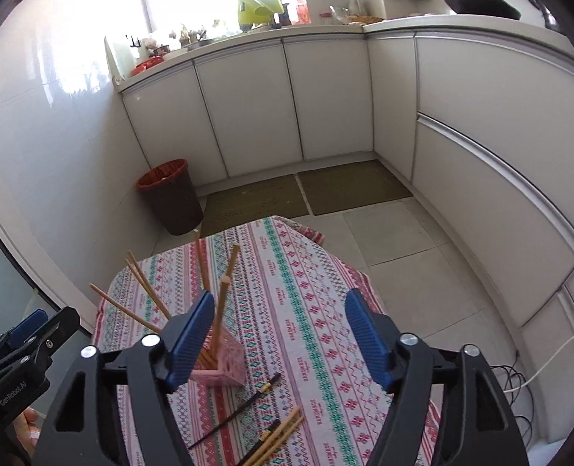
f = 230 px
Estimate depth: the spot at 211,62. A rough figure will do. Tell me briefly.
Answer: 0.78 m from the camera.
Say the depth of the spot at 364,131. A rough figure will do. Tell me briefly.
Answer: 1.11 m.
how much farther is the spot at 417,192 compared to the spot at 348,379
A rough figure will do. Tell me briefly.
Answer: I'd say 0.64 m.
